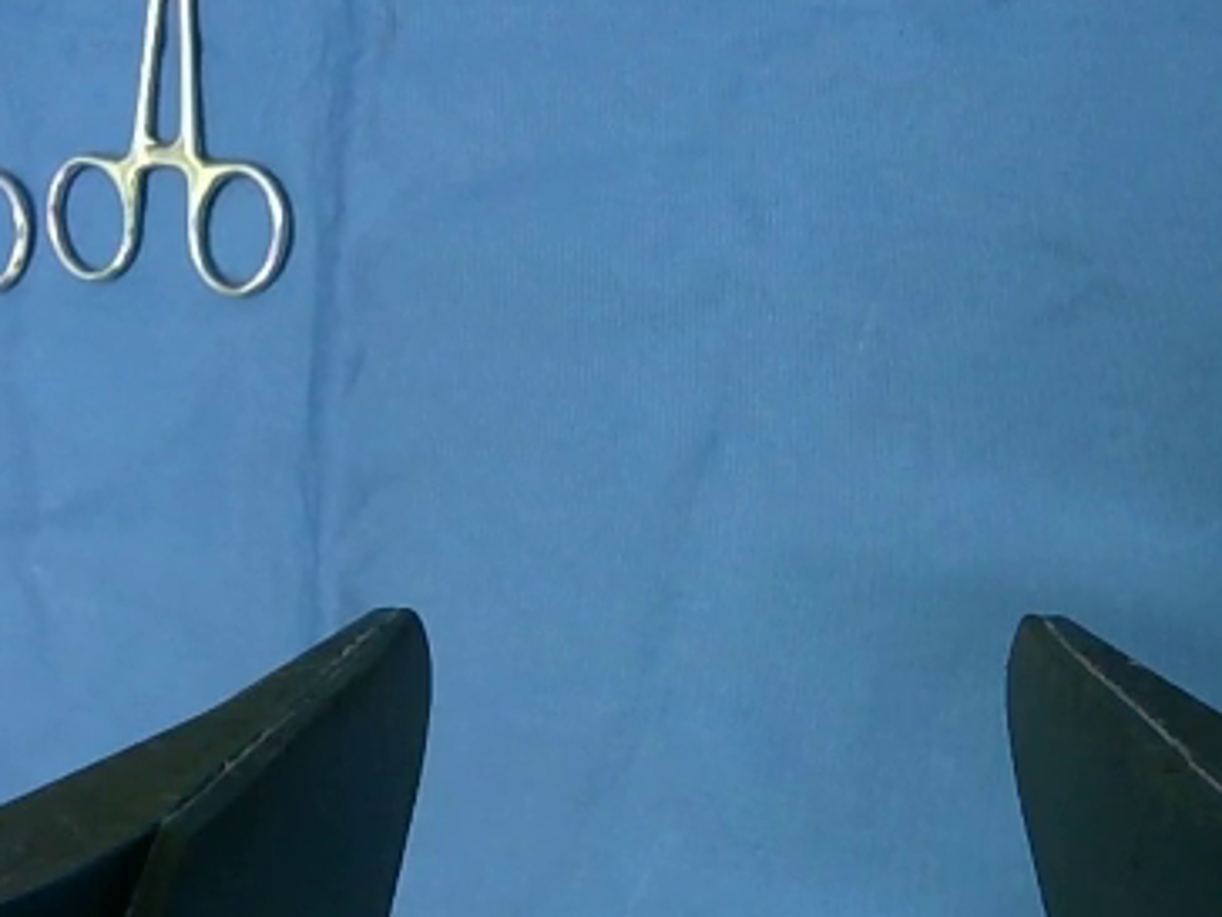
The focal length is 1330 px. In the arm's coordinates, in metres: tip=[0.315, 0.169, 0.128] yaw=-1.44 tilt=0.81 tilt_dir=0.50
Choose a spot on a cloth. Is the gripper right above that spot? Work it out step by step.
Cloth: at (1133, 142)
Going straight down, the gripper lands at: (921, 479)
Gap right in the image ~ 0.038 m
Gap up in the image ~ 0.065 m
Image right, in the arm's axes = (cos(yaw), sin(yaw)) = (cos(-1.44), sin(-1.44)) = (0.130, -0.991)
Image up, in the arm's axes = (-sin(yaw), cos(yaw)) = (0.991, 0.130)
Move = gap right * image right + gap up * image up = 0.038 * (0.130, -0.991) + 0.065 * (0.991, 0.130) = (0.069, -0.029) m
Goal = tip + move = (0.315, 0.169) + (0.069, -0.029) = (0.384, 0.140) m
Distance to move = sqrt(0.069**2 + (-0.029)**2) = 0.075 m
Lined up (within 0.02 m)? 0.075 >= 0.02, so no
